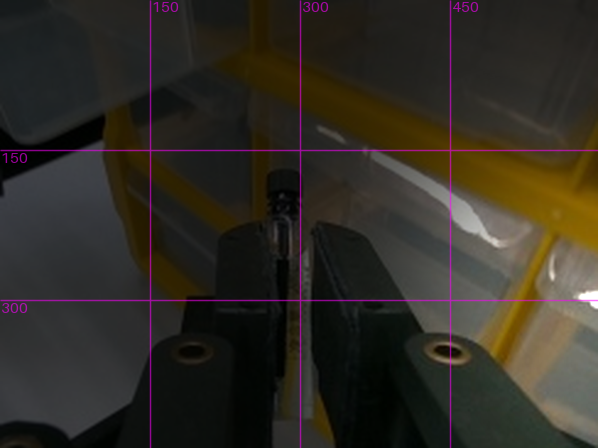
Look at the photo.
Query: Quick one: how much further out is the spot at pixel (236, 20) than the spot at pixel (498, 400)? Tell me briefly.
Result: by 139mm
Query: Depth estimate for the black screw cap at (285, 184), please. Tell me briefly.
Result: 98mm.
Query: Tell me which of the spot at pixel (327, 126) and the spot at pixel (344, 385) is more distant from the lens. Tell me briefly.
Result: The spot at pixel (327, 126) is further.
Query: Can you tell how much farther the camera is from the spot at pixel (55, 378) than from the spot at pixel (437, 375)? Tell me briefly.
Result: That's about 268mm.
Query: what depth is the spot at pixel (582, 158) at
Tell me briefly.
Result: About 139mm.
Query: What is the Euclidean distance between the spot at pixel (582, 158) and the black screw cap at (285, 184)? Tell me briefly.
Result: It comes to 83mm.
